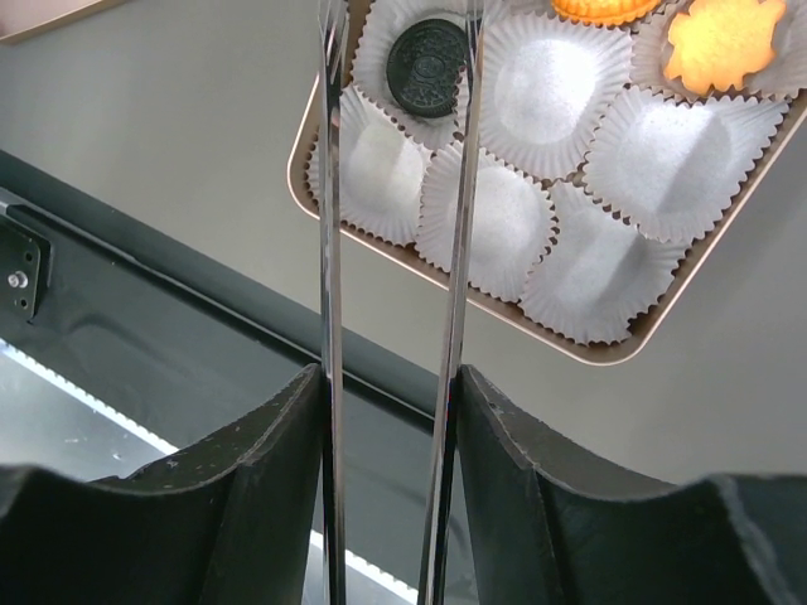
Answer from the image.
Input: To shift a zoomed-in viewing window from the black cookie at [428, 52] over to the dark rail at [153, 252], would the window move left or right?
A: right B: left
Output: B
Input: If the photo were a map with north at the top, would the black cookie at [428, 52] be north of the dark rail at [153, 252]?
A: yes B: no
Output: A
Input: Does nudging the black cookie at [428, 52] on its right side, as the camera sees it, move it closer or farther, relative to the dark rail at [153, 252]?
A: closer B: farther
Output: A
